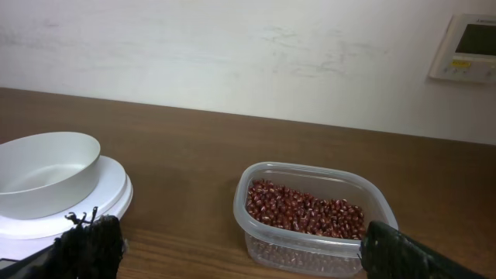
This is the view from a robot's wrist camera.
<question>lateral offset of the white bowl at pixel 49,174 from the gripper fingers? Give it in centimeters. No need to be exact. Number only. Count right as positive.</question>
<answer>-25</answer>
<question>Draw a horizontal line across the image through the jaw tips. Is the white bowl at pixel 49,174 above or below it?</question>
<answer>above</answer>
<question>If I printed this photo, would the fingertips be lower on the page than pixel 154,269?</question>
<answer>no</answer>
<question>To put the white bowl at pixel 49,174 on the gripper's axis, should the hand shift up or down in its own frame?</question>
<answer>down</answer>
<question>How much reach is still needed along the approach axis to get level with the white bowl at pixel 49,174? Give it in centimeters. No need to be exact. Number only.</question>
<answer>19</answer>
